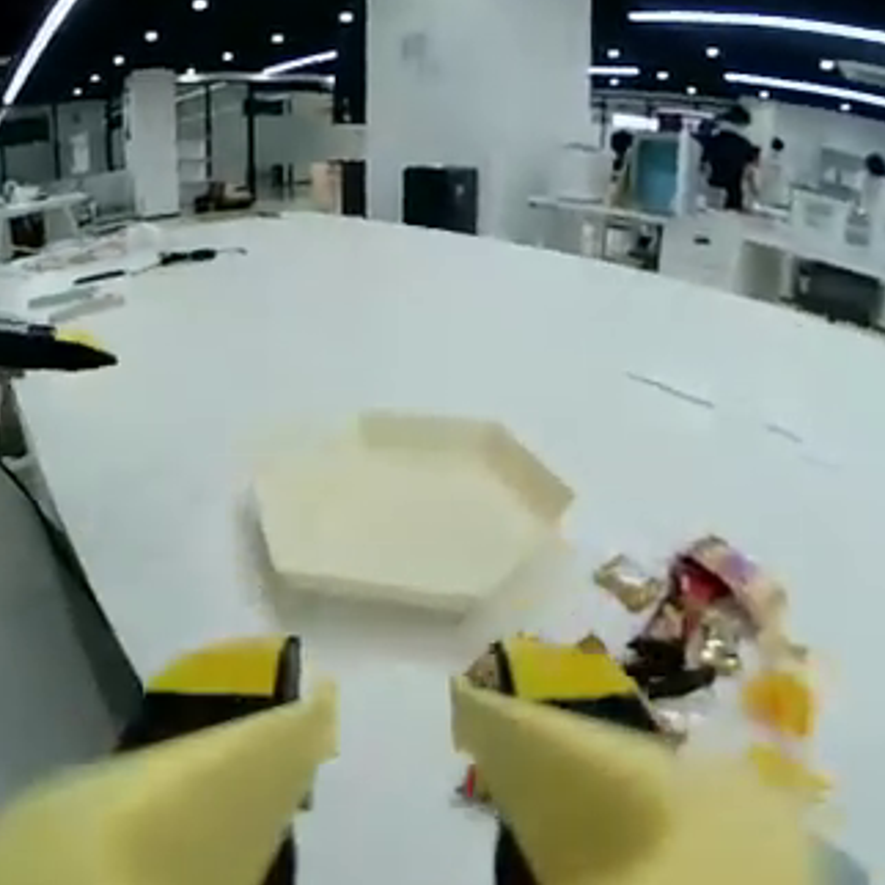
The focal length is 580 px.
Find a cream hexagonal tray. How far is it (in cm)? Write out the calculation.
Location: (402, 507)
Opposite edges: (255, 486), (557, 528)
Apparent size = sqrt((557 - 255)**2 + (528 - 486)**2) = 305 px
Real size ~ 20.6 cm
Distance from the camera = focal length * real size / apparent size = 580 * 20.6 / 305 = 39.2 cm
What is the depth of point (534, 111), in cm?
302.1
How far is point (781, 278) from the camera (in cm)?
262.9
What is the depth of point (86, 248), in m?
1.368
